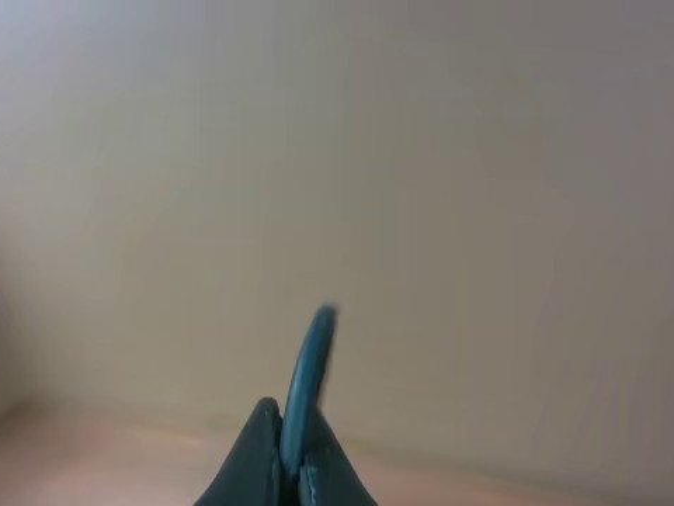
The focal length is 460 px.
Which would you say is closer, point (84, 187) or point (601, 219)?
point (601, 219)

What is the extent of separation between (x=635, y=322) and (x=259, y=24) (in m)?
0.47

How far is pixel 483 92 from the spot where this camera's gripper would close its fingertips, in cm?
40.6

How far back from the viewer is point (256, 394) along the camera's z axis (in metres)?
0.66

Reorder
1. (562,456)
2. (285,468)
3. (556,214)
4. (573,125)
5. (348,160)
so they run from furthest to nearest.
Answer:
(562,456) > (348,160) > (556,214) > (573,125) > (285,468)

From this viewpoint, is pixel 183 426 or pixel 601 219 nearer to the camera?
pixel 601 219

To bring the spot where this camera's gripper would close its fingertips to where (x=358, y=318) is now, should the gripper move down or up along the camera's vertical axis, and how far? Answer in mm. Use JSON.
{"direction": "down", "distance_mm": 44}

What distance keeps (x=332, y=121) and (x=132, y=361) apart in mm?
530

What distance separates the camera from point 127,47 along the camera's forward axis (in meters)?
0.53

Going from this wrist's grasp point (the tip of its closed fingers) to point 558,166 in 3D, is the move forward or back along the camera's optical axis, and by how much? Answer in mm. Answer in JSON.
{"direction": "forward", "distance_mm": 336}

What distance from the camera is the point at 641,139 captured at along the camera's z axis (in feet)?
1.32

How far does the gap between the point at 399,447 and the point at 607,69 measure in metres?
0.47

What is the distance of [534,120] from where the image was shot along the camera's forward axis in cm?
42.4

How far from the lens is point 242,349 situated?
63.9 cm

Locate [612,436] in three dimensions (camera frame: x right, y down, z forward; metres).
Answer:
(0.284, 0.190, 0.502)

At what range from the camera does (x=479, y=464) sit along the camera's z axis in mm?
570

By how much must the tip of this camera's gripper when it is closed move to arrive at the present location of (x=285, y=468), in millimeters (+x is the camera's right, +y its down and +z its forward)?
(2, -2, -26)

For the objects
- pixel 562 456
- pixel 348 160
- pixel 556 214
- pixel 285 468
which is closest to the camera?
pixel 285 468

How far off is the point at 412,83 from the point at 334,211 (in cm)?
15.5

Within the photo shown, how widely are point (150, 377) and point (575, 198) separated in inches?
25.80

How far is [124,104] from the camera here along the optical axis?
561 millimetres

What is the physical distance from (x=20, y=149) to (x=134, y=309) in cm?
30.4

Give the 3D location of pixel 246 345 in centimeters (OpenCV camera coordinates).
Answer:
(-12.9, 13.0, 63.5)

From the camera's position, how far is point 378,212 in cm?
50.2

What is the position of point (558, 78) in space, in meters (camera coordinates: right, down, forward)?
(0.187, -0.149, 0.408)

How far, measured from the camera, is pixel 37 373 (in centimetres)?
84.4

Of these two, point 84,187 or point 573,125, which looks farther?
point 84,187
